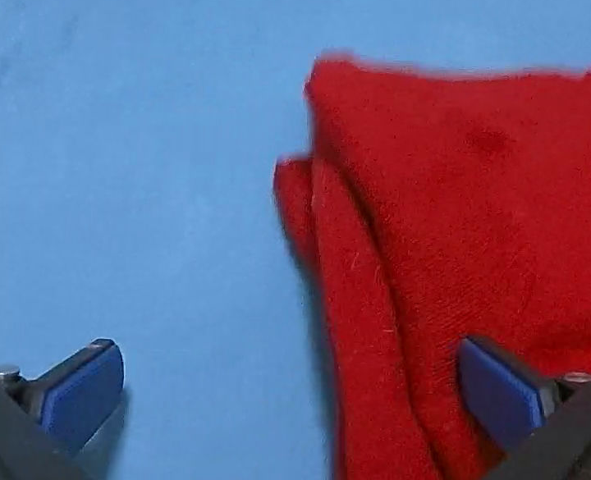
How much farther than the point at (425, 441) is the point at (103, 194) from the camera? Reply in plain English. Just about 3.1 inches.
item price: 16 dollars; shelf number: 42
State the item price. The item price is 16 dollars.
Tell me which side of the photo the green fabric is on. The fabric on the right side of the photo is red, not green.
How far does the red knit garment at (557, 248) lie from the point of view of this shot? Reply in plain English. Roughly 6.7 inches from the viewpoint.
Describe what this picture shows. A piece of folded red fabric lies on a plain blue surface, with the two blue-padded fingers of a gripper reaching in from the bottom corners.
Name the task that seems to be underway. Folding or picking up cloth
